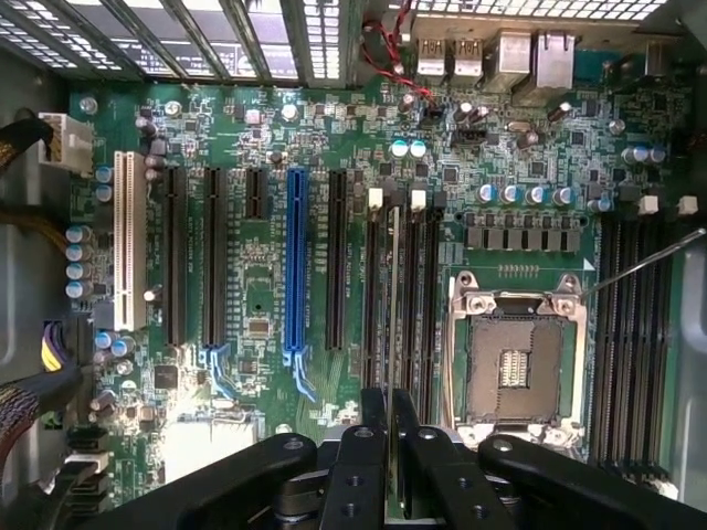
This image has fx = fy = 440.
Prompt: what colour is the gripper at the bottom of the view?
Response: The gripper is black.

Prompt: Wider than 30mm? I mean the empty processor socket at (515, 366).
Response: yes

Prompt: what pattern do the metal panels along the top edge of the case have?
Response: Grid of small vent holes

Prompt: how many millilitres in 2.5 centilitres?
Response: 25 ml

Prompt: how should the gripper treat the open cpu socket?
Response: Keep the jaws clear of the contacts inside it, as they bend easily.

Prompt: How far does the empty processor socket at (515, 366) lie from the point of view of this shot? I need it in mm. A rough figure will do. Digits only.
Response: 230

